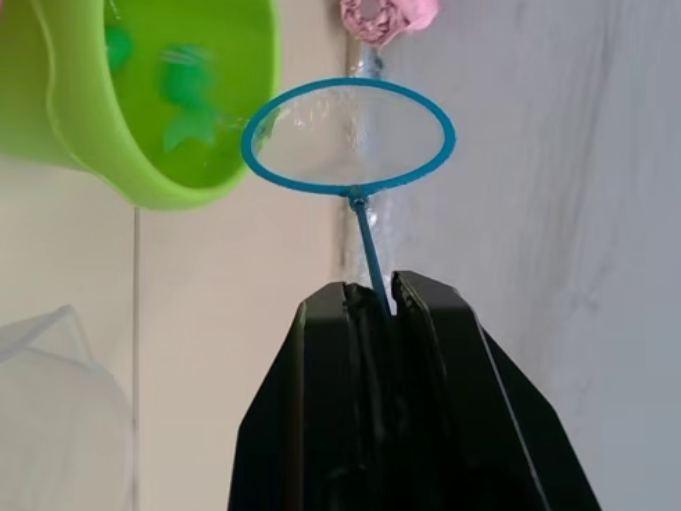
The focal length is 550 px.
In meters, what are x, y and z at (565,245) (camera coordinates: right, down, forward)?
(0.265, -0.012, 0.649)

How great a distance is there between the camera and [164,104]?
0.259 m

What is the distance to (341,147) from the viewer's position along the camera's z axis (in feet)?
0.662

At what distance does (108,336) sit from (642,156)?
568 millimetres

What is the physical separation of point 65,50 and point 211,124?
94 millimetres

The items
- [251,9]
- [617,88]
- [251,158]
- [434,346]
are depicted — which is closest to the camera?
[434,346]

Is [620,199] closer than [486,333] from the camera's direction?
No

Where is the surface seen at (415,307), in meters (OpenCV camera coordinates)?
(0.010, 0.007, 0.075)

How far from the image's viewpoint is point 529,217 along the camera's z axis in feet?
2.152

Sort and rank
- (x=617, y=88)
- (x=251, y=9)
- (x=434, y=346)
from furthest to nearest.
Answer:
1. (x=617, y=88)
2. (x=251, y=9)
3. (x=434, y=346)

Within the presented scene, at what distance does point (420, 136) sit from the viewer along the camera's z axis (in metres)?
0.200

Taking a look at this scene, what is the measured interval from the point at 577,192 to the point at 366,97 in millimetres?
491

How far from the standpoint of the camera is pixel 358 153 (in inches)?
7.81

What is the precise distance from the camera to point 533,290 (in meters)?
0.672

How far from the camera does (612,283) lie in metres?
0.639

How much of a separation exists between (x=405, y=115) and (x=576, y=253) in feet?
1.661

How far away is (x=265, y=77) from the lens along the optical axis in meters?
0.264

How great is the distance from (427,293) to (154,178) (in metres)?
0.146

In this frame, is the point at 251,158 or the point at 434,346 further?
the point at 251,158

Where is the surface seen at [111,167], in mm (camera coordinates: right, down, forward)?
(-79, -30, 188)

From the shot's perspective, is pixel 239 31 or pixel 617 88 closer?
pixel 239 31

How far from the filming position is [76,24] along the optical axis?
16.7 cm

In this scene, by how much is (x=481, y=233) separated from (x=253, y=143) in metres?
0.527
